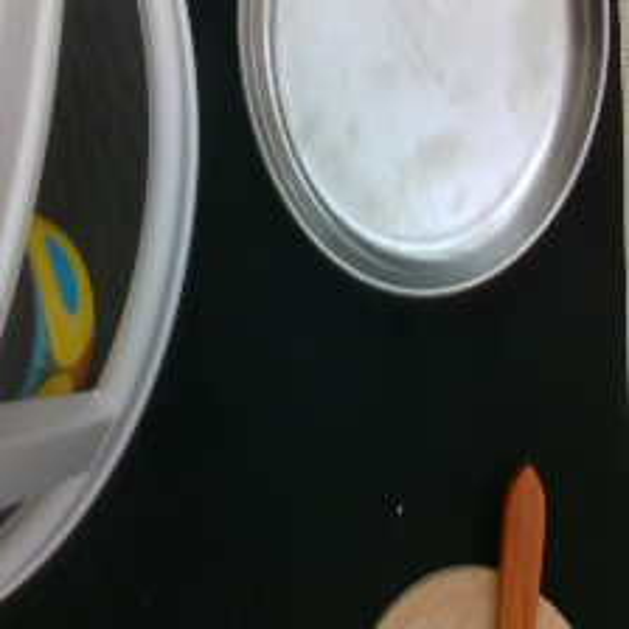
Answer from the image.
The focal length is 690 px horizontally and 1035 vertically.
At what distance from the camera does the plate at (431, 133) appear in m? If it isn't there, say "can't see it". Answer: Approximately 0.323 m.
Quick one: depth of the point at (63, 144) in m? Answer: Approximately 0.321 m.
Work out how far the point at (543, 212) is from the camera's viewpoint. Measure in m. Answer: Approximately 0.319 m.
